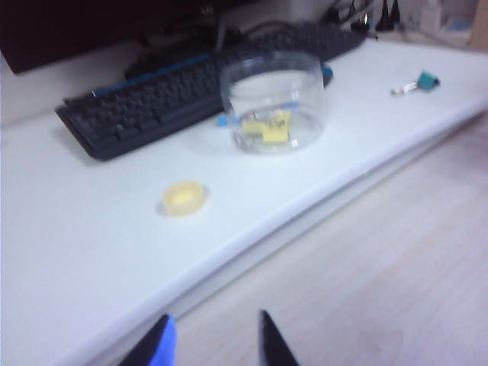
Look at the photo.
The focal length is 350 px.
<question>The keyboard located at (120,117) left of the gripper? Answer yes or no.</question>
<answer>Yes.</answer>
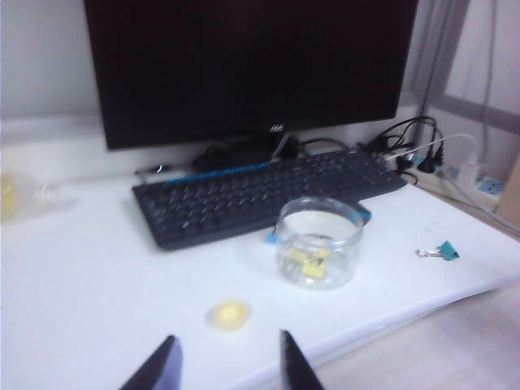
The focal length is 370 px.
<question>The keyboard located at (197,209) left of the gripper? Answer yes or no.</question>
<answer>Yes.</answer>
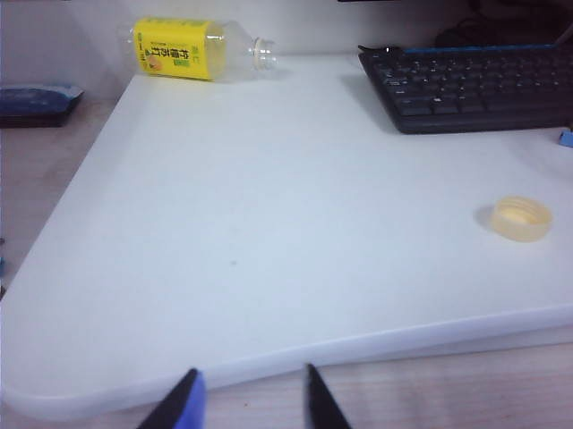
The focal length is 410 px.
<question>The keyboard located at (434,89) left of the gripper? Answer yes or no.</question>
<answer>No.</answer>
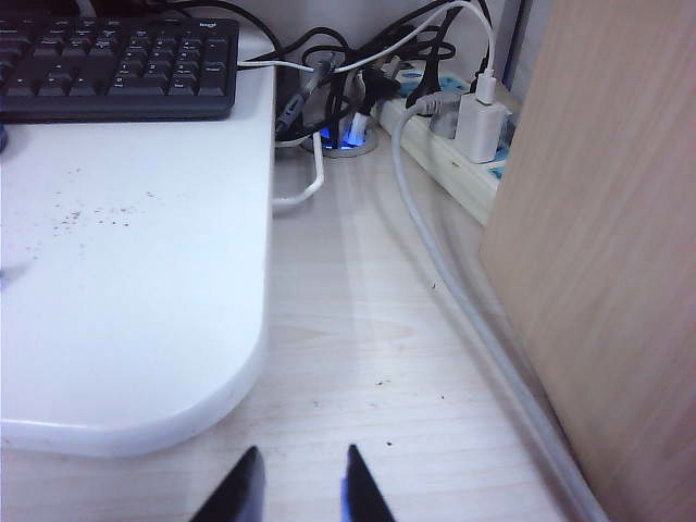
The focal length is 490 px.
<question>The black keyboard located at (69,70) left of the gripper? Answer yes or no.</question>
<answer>Yes.</answer>
